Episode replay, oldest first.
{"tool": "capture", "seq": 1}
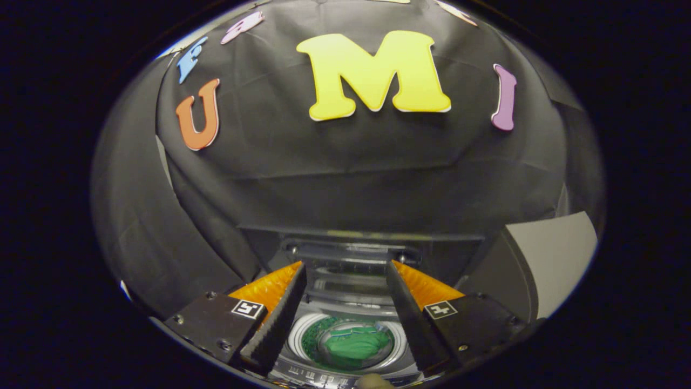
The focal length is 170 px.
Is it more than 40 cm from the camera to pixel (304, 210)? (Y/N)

Y

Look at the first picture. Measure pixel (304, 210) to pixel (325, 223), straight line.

Just about 9.4 cm.

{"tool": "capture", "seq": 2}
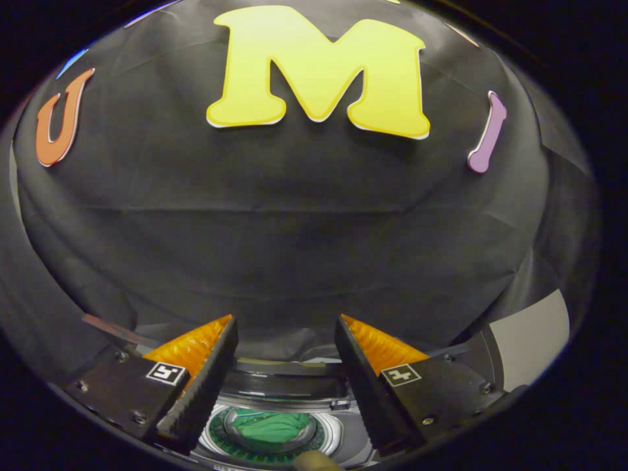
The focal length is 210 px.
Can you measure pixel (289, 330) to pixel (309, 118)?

My estimate is 78.5 cm.

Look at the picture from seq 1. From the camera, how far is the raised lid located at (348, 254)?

Roughly 20.6 cm.

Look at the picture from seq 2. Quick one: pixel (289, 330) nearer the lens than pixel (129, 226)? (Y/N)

N

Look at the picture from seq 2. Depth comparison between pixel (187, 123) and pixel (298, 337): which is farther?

Pixel (298, 337), I'd say.

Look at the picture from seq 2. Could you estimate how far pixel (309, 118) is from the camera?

Close to 28.9 cm.

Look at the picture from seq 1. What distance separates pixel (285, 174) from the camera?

Depth: 52.5 cm.

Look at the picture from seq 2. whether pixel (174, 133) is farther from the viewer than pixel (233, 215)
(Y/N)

N

